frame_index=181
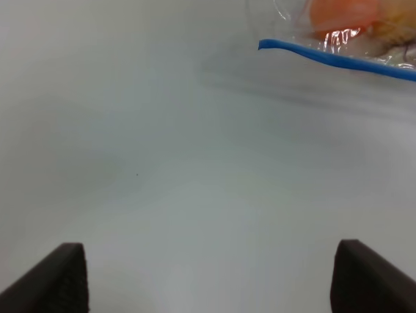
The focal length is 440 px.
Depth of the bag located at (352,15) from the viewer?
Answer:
~50.7 cm
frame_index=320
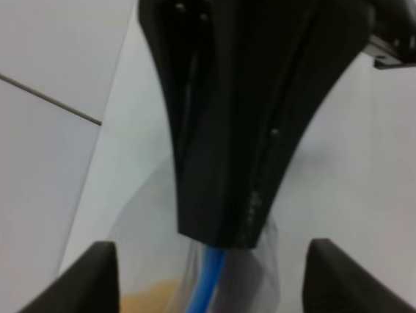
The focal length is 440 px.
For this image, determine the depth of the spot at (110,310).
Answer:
~11.3 cm
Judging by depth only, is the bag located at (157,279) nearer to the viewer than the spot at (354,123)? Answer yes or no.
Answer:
No
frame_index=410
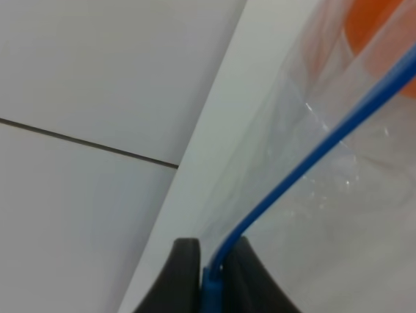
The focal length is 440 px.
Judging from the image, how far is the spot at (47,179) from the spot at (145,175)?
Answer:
~9.0 cm
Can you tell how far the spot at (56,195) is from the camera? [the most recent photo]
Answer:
~41.2 cm
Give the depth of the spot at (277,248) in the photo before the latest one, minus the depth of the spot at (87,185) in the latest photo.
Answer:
-10.1 cm
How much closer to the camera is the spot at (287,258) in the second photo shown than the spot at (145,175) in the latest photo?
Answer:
11.3 cm
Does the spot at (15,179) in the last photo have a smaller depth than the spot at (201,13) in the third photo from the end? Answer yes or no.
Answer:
Yes
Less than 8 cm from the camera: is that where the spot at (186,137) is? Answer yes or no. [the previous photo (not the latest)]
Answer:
No
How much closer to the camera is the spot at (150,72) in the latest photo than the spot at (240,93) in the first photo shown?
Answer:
14.0 cm
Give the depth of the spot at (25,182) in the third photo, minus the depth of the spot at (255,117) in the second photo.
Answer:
28.4 cm
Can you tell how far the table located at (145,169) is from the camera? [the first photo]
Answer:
~47.3 cm
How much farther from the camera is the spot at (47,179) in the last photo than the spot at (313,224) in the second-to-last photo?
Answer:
10.8 cm
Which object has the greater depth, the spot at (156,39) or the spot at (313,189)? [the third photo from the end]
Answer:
The spot at (156,39)
